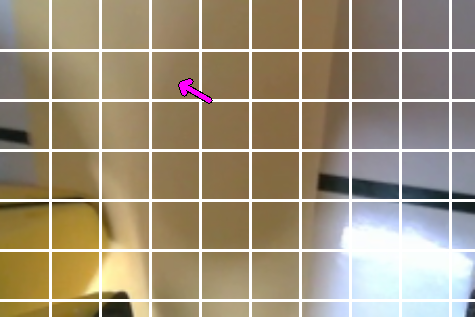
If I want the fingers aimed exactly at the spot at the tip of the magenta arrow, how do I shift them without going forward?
0.025 m to the left / 0.036 m up.
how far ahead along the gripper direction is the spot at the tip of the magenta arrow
0.029 m.
